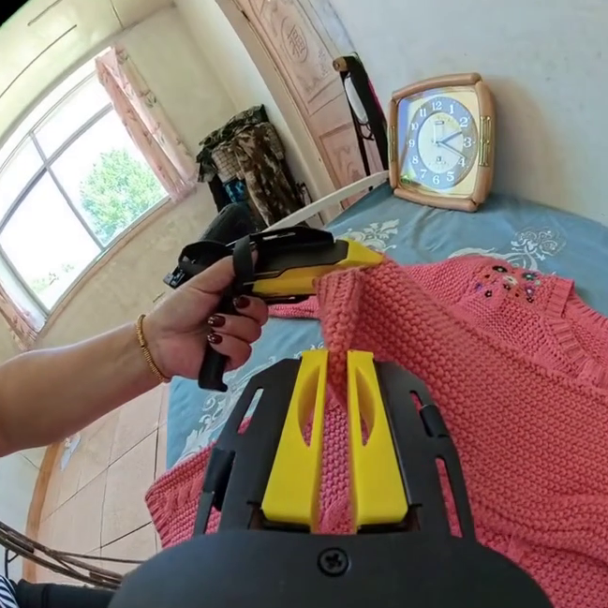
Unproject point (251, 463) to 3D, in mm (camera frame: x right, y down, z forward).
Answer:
(-16, 44, 64)

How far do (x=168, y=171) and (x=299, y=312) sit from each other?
8.812 ft

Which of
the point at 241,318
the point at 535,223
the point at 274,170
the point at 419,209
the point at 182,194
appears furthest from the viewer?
the point at 182,194

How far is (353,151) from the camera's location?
1.333m

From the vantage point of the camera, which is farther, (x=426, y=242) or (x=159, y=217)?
(x=159, y=217)

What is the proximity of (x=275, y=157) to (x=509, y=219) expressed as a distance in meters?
1.814

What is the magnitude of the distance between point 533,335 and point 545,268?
0.190 m

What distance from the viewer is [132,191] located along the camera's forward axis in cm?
244.2

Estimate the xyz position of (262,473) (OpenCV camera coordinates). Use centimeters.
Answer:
(-1.3, 4.5, 6.1)

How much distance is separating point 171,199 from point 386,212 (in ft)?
8.276

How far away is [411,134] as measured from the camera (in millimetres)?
711

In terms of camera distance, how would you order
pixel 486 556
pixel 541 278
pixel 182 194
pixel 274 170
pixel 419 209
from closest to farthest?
pixel 486 556 < pixel 541 278 < pixel 419 209 < pixel 274 170 < pixel 182 194

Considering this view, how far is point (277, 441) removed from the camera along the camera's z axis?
0.233 ft

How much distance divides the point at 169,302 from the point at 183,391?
0.392 m

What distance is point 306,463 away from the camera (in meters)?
0.064

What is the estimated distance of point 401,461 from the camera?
0.061 m

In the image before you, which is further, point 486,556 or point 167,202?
point 167,202

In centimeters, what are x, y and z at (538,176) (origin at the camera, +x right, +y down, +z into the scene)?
(55.1, -35.6, 45.2)

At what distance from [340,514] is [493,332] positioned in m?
0.281

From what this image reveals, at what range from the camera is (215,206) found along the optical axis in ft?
8.799

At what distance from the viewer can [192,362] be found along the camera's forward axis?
205 millimetres

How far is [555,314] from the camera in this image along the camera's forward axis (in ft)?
0.791

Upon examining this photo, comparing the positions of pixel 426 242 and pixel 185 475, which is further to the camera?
pixel 426 242
